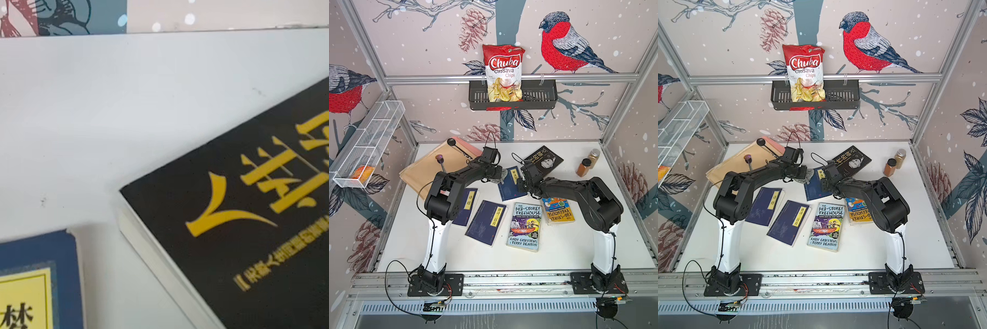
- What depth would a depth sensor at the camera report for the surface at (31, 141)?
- 0.196 m.
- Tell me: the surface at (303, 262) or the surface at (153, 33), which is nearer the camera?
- The surface at (303, 262).
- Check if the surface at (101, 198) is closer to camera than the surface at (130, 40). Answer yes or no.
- Yes.
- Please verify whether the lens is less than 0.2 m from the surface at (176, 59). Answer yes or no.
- No.
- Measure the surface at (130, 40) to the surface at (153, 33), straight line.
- 0.020 m.
